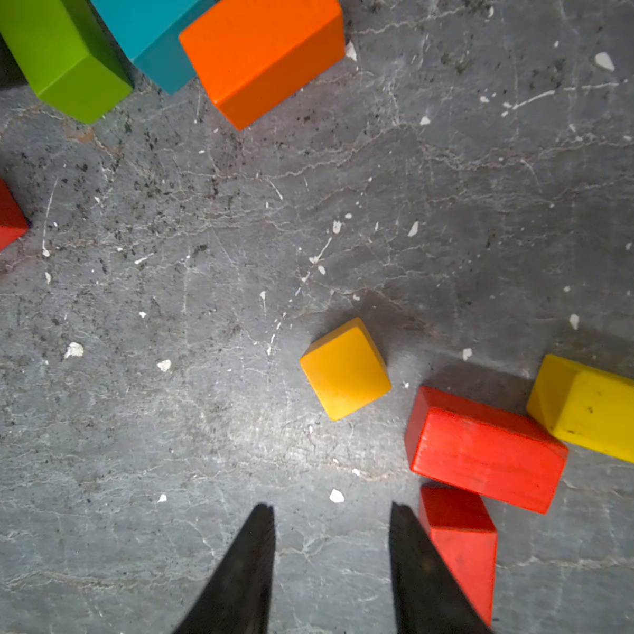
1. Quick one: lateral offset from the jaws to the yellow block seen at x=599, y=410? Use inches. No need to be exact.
Close to 4 in right.
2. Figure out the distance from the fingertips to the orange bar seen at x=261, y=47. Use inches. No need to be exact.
Roughly 6 in.
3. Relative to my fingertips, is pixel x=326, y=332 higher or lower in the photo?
In the photo, pixel x=326, y=332 appears higher than the fingertips.
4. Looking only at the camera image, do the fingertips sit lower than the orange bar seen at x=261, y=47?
Yes.
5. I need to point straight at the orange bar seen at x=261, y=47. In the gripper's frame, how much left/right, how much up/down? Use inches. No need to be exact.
It's 1 in left and 4 in up.
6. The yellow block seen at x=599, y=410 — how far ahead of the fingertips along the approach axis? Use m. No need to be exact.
Something like 0.05 m.
